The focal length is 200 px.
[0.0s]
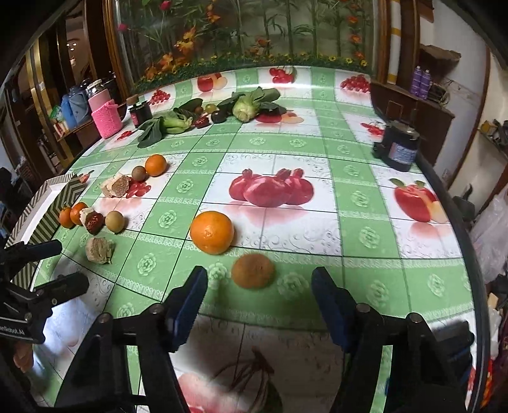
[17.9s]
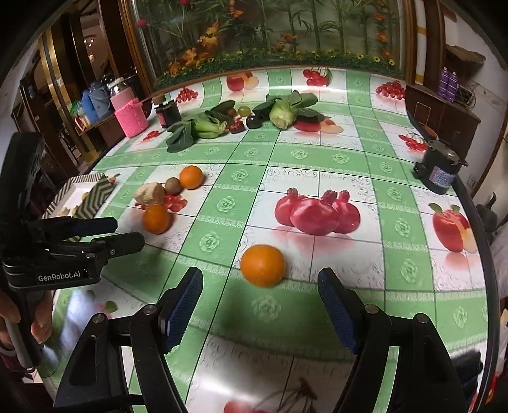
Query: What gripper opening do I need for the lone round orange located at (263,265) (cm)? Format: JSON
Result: {"result_cm": 3.4}
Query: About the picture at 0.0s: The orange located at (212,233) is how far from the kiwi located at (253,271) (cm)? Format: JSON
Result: {"result_cm": 4.0}
